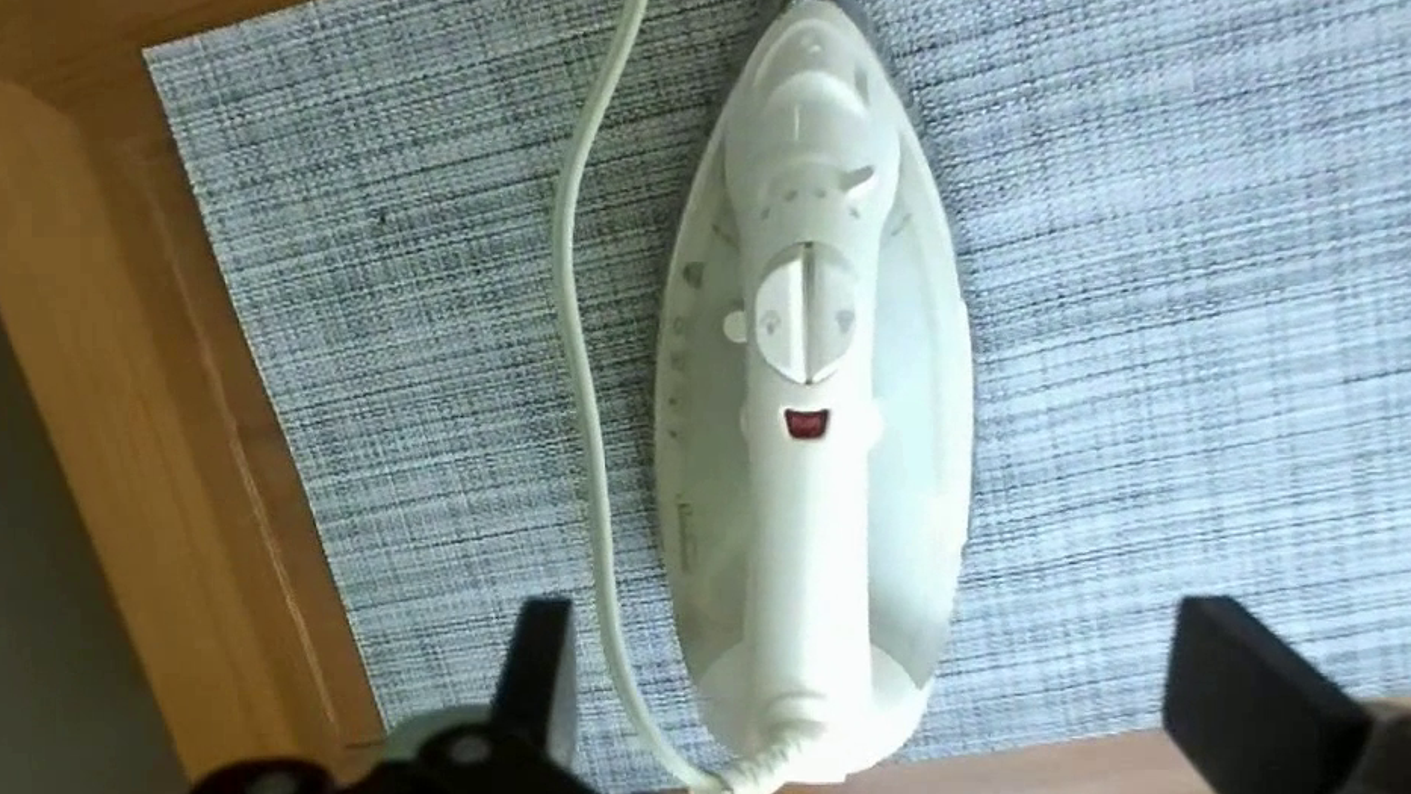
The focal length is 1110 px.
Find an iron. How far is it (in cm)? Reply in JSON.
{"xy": [808, 539], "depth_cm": 30.7}
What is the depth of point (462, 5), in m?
0.389
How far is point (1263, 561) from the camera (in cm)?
41.7
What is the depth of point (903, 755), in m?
0.461
